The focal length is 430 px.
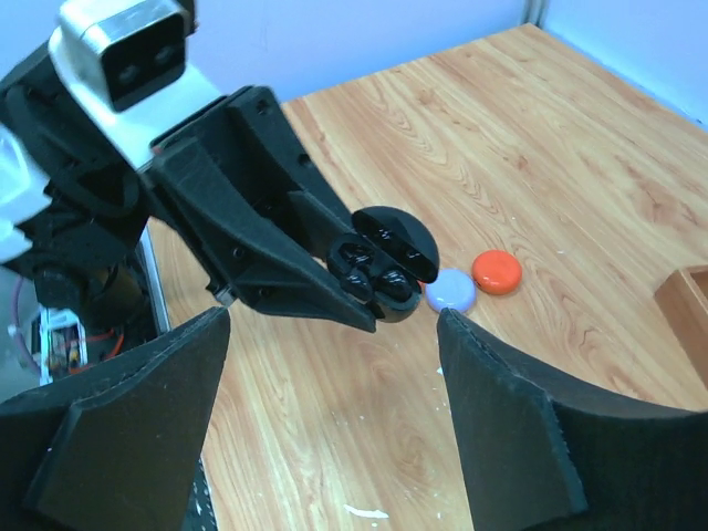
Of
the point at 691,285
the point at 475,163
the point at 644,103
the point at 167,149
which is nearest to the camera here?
the point at 167,149

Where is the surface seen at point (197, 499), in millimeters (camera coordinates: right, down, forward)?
(-125, 193, 348)

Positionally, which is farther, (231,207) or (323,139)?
(323,139)

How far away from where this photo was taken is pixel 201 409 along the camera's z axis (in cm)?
12.4

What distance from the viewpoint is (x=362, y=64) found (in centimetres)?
71.1

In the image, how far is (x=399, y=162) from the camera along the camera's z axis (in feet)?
1.865

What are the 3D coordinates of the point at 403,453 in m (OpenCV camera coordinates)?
(0.044, 0.159, 0.357)

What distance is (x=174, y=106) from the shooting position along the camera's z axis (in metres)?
0.203

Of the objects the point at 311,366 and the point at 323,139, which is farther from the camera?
the point at 323,139

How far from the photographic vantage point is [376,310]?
7.72 inches

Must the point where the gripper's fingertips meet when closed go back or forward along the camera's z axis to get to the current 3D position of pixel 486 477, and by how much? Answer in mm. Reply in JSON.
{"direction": "back", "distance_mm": 48}

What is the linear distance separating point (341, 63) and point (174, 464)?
2.288ft

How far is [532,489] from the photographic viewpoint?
76 mm

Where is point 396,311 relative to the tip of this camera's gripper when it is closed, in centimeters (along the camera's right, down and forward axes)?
(2.6, 0.2, 4.0)

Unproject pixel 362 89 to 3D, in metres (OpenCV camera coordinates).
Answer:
(0.018, -0.274, 0.678)

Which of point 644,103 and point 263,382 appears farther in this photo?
point 644,103

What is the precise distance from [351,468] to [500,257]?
0.249 meters

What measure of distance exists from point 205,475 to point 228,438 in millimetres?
33

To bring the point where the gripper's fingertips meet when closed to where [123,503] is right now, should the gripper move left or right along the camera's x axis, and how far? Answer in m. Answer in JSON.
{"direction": "left", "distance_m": 0.038}

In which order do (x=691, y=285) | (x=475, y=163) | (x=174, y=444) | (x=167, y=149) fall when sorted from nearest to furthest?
(x=174, y=444)
(x=167, y=149)
(x=691, y=285)
(x=475, y=163)

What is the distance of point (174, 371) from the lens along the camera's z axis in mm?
105

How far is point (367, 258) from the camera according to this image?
0.195 meters

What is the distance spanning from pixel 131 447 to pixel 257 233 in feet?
0.411

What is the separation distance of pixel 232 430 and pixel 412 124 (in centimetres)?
46.1

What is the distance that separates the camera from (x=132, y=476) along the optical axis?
8.5cm

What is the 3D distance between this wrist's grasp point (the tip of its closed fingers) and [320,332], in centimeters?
28.6

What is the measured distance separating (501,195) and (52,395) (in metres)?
0.515
